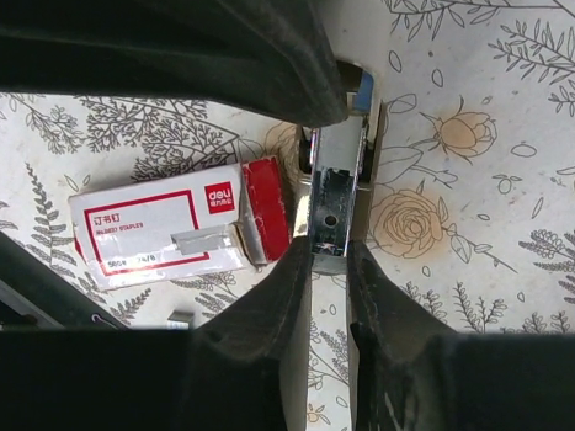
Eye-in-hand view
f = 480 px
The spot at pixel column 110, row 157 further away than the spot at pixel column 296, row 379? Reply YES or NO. YES
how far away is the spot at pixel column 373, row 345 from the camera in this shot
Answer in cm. ~7.3 centimeters
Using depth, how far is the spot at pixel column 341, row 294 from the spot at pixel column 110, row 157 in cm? ~10.4 centimeters
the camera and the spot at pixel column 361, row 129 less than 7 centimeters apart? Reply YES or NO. NO
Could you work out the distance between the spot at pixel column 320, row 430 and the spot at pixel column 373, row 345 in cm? ~16.1 centimeters
